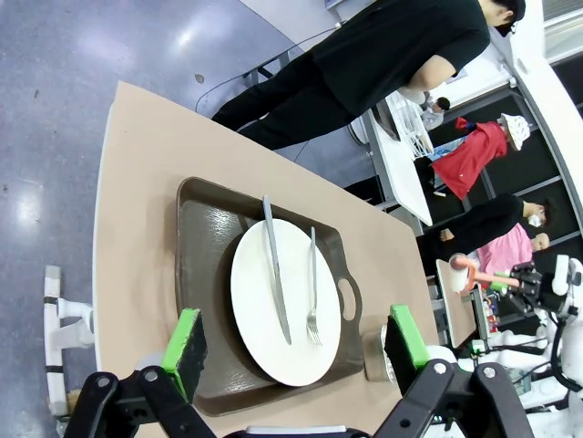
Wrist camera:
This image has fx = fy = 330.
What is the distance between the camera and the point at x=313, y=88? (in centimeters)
Around 115.6 centimeters

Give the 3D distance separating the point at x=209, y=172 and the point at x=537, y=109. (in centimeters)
Around 565.8 centimeters

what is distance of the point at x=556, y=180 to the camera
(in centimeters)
Around 372.4 centimeters

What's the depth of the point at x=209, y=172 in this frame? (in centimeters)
Around 46.8 centimeters

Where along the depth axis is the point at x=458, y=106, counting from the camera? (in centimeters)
Around 496.6 centimeters

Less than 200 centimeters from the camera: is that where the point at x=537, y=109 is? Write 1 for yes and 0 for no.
0

